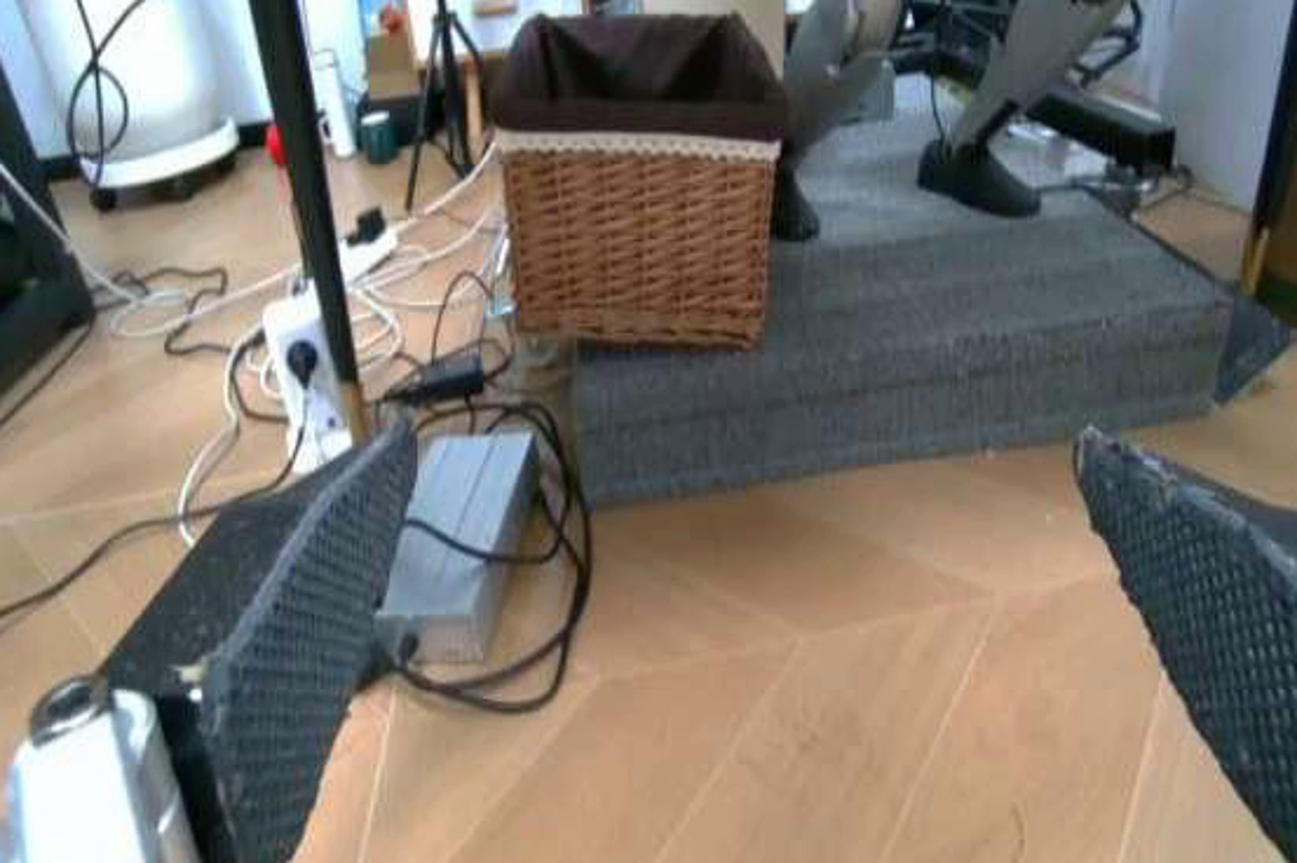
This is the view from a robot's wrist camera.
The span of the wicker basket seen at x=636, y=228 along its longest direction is 11.3 inches.
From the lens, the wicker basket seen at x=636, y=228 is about 32.9 inches away.
